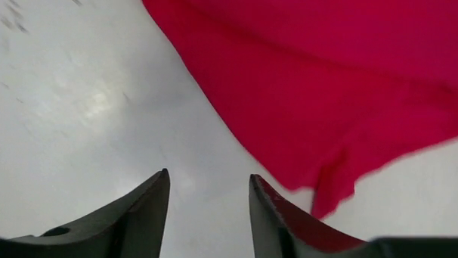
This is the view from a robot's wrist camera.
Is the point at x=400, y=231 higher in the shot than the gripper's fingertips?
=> No.
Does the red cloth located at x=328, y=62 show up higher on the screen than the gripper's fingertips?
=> Yes.
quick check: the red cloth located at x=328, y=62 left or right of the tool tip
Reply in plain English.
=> Relative to my fingers, the red cloth located at x=328, y=62 is on my right.
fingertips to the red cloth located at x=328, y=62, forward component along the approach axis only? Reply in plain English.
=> Along the tool axis, the red cloth located at x=328, y=62 sits beyond the tool tip by 18.0 cm.
